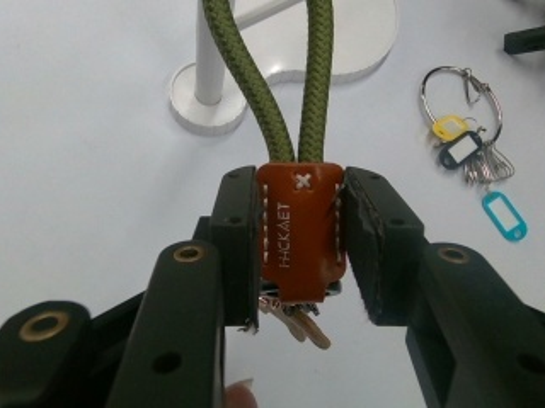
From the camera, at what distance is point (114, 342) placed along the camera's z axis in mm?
70

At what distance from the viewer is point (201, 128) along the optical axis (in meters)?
0.278

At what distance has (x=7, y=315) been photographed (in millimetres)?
226

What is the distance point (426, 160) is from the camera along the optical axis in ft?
1.062

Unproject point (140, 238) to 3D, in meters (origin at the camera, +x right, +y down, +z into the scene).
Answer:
(-0.091, 0.024, 0.256)

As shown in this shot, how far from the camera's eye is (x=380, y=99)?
33.2 centimetres

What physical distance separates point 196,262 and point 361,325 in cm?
22.8

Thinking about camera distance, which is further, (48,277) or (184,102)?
(184,102)

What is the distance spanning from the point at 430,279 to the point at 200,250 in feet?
0.151

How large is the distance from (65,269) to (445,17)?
41.7 cm

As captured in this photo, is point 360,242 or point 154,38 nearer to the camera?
point 360,242

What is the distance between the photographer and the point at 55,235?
245 mm

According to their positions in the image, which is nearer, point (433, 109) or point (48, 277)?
point (48, 277)

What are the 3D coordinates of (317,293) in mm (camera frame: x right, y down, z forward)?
(12, 25, 102)

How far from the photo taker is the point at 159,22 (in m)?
0.306

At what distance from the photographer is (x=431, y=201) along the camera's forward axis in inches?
12.33

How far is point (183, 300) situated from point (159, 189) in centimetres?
21.7

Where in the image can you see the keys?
(297, 315)

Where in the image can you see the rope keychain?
(300,225)
